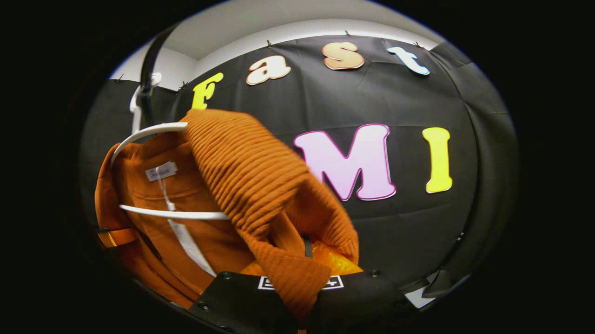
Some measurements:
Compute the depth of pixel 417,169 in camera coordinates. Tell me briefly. Around 40.8 centimetres.
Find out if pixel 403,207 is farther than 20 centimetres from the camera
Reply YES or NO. YES
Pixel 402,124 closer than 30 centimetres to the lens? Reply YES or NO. NO
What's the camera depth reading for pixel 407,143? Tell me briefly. Estimated at 41.7 centimetres.
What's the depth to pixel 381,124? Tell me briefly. That's 44.2 centimetres.
